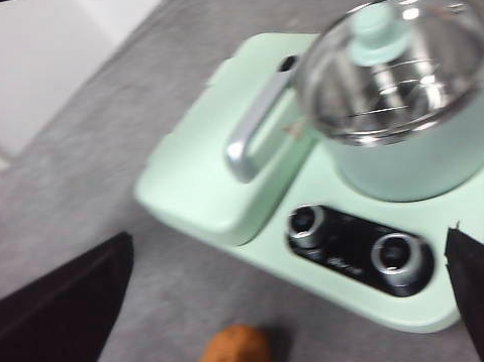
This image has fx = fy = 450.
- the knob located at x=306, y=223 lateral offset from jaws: 0.014 m to the right
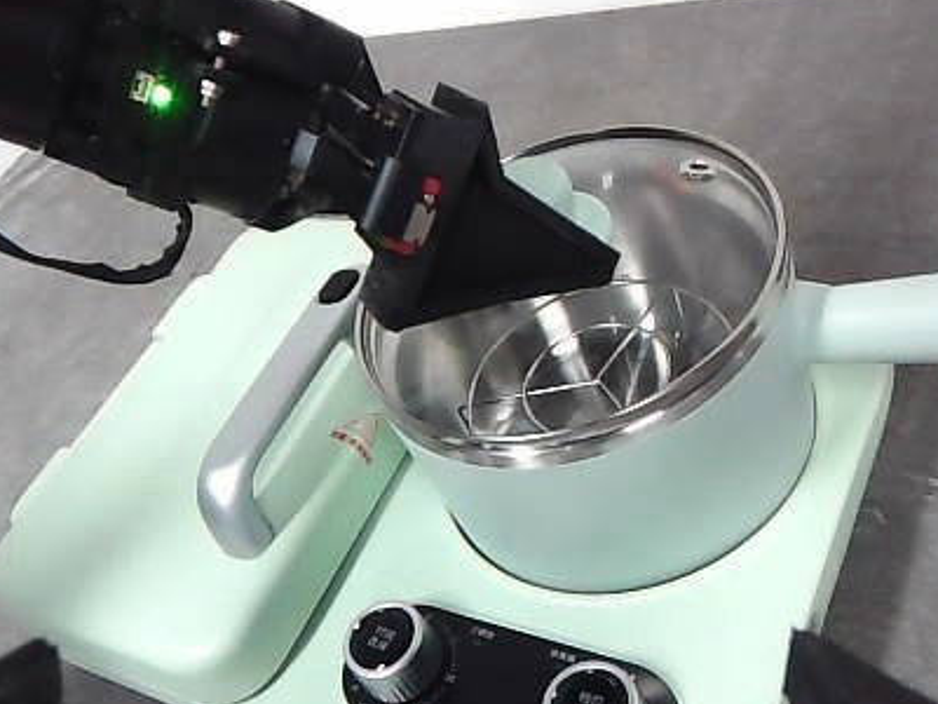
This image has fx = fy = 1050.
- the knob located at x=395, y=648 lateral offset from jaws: 0.010 m to the left
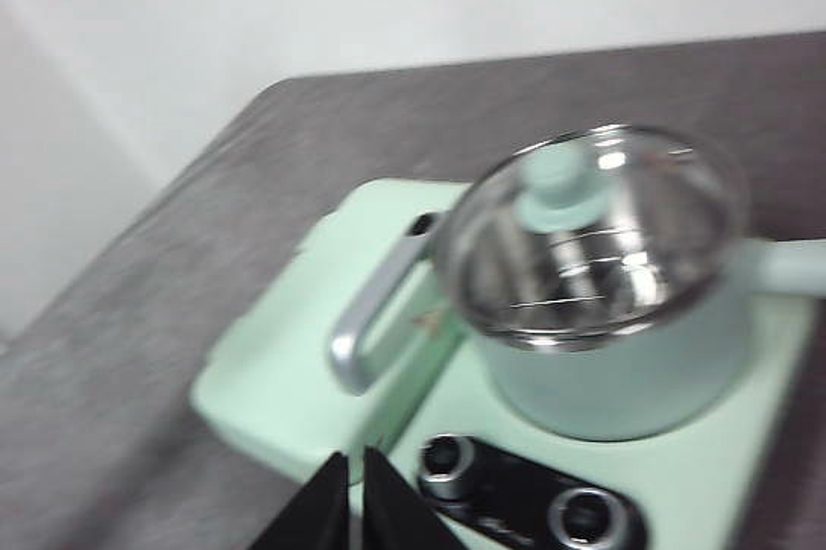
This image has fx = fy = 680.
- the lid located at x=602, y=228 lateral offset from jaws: 0.124 m to the right
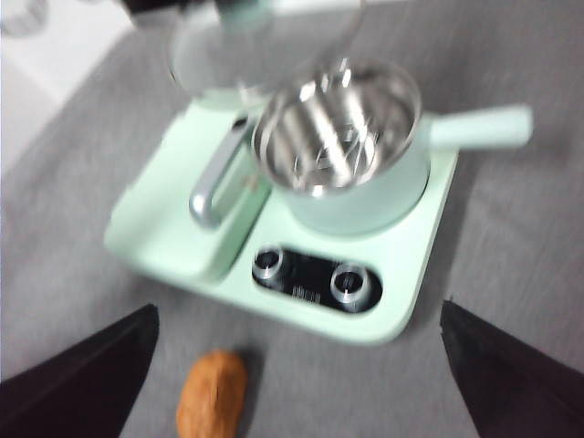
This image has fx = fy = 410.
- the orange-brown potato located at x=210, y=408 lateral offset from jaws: 0.079 m to the left
